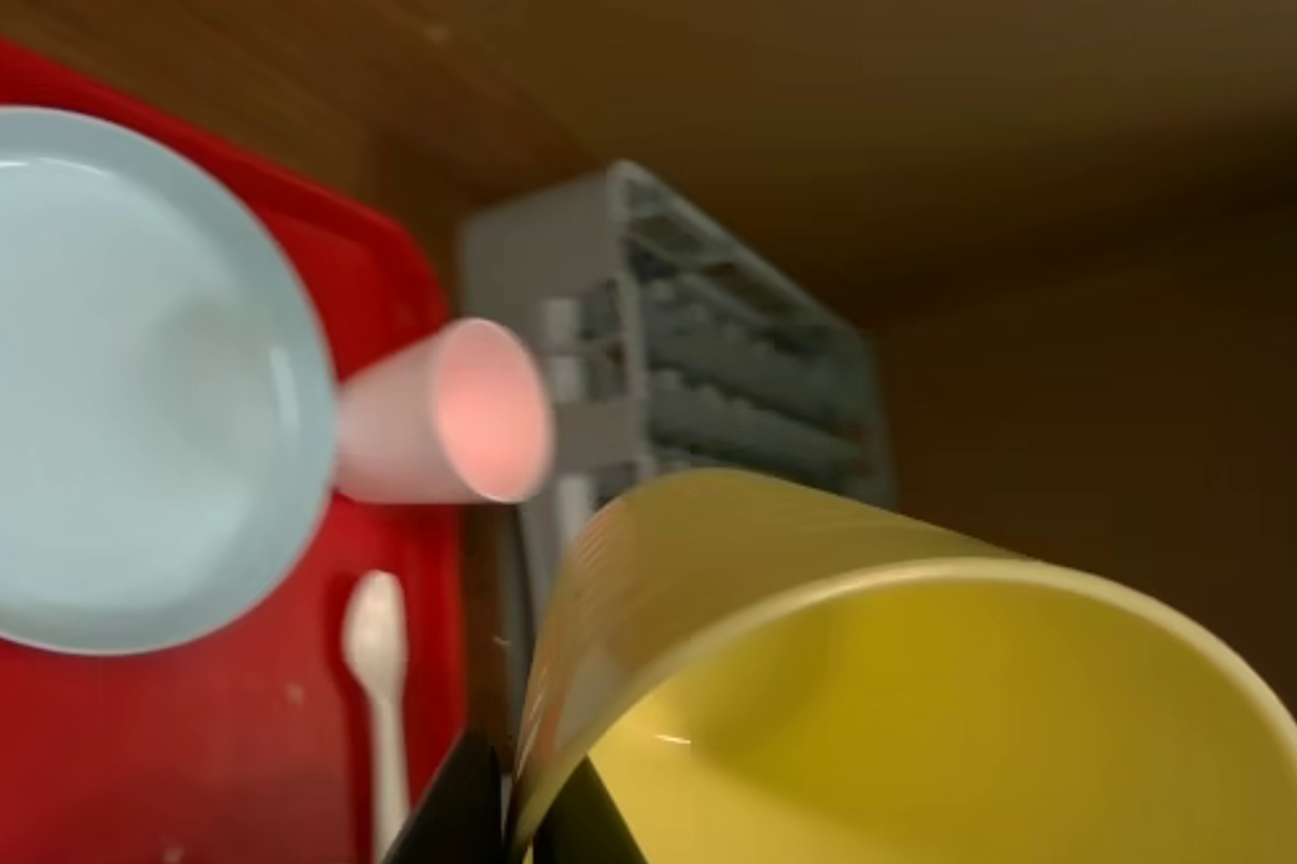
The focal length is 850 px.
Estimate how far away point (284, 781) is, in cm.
33.4
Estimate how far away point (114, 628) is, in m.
0.281
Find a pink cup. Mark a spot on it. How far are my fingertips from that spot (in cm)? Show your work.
Where the fingertips would meet: at (515, 766), depth ≈ 9.5 cm
Pink cup: at (445, 432), depth ≈ 32.0 cm
Ahead = object depth - fingertip depth = 32.0 - 9.5 = 22.5 cm
Right of the fingertips ≈ -2.9 cm
Down from the fingertips ≈ -4.6 cm
Distance = sqrt(ahead^2 + right^2 + down^2) = sqrt(22.5^2 + (-2.9)^2 + (-4.6)^2) = 23.1 cm
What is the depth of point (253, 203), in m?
0.370
